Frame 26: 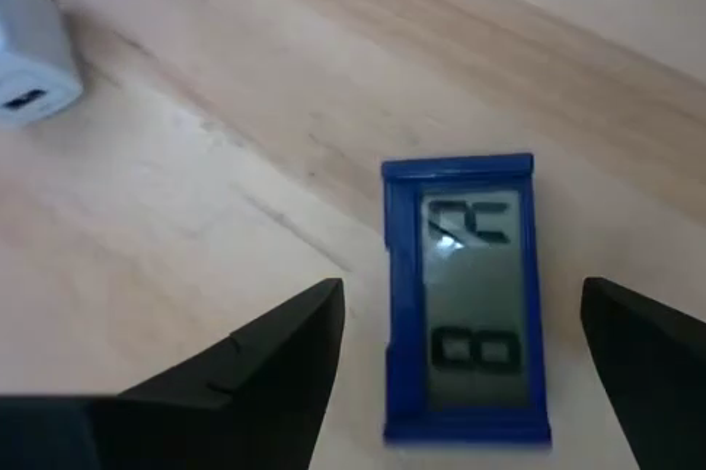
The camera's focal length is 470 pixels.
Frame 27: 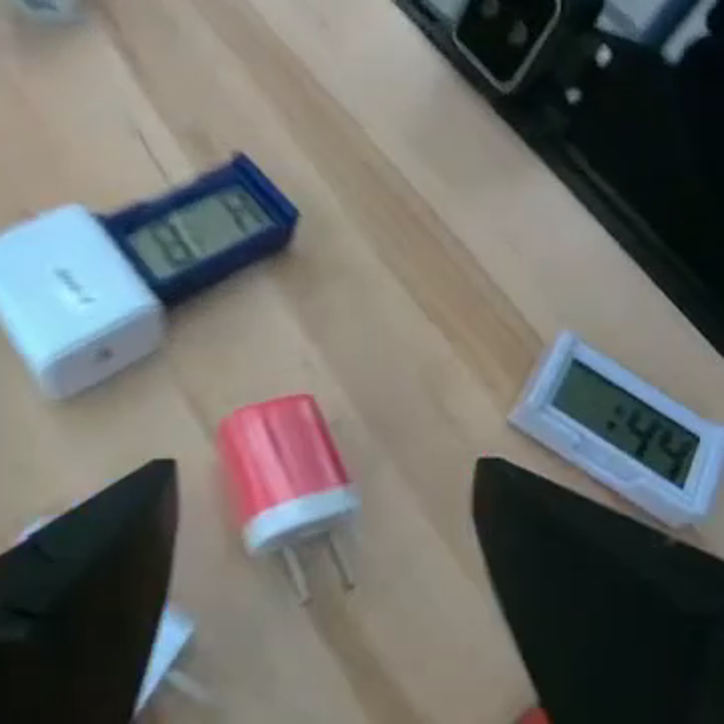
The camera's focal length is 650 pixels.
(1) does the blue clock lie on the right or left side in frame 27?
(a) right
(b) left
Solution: b
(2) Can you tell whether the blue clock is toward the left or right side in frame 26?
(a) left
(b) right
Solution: b
